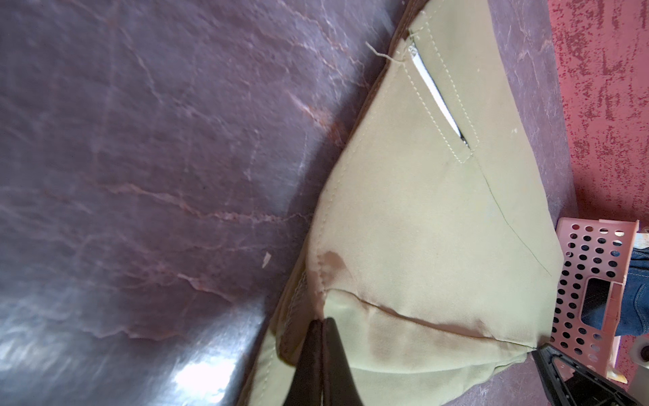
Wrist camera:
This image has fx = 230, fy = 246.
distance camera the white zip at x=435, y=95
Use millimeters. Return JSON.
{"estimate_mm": 134}
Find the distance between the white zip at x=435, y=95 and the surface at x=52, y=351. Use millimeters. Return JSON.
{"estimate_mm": 188}
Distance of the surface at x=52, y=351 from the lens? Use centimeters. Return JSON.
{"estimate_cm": 6.6}
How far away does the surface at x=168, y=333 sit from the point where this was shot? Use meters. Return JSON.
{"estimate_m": 0.082}
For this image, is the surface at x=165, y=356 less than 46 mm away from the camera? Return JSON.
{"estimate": false}
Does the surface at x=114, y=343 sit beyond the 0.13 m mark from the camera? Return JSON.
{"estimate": false}
